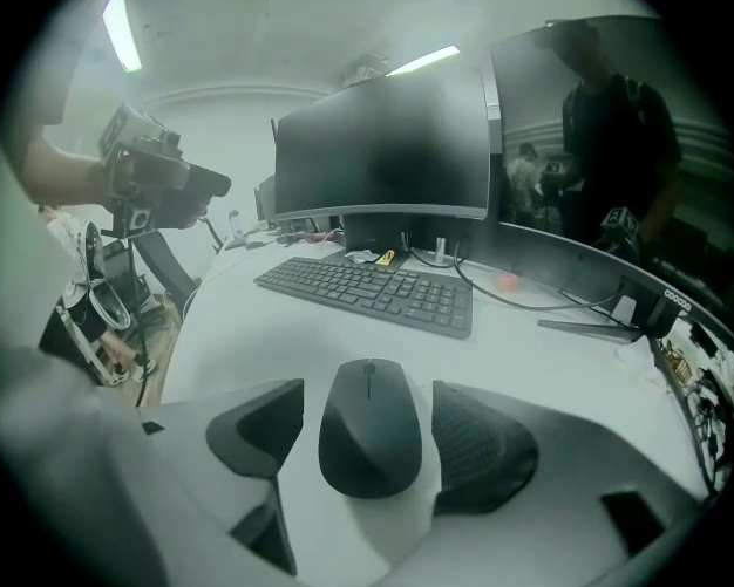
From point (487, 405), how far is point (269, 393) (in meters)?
0.11

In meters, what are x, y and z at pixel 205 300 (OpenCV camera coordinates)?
(-0.350, 0.014, 0.306)

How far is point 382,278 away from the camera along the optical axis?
296mm

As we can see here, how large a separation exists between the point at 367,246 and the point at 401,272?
0.706 feet

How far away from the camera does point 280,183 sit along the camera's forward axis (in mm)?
437

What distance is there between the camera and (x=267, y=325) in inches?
9.06

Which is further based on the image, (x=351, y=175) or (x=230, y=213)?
(x=230, y=213)

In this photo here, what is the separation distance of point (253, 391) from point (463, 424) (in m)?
0.11

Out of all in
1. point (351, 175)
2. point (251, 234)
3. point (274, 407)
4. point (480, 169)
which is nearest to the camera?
point (274, 407)

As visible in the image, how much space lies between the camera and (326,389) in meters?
0.14

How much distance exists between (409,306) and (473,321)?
88 mm

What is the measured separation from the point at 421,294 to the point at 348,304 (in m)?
0.10

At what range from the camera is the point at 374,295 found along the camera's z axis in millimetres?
254

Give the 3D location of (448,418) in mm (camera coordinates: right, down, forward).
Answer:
(43, 66, 77)

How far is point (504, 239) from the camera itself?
309 mm

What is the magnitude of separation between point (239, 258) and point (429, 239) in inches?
28.21

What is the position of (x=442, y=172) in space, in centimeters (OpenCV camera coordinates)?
(13.5, -21.7, 26.8)

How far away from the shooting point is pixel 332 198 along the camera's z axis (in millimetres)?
380

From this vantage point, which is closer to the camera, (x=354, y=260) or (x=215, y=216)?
(x=354, y=260)

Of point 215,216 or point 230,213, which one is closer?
point 230,213

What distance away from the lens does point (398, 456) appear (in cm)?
6.2

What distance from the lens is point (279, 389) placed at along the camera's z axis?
85mm

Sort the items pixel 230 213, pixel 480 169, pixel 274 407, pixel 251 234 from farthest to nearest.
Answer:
pixel 251 234, pixel 230 213, pixel 480 169, pixel 274 407
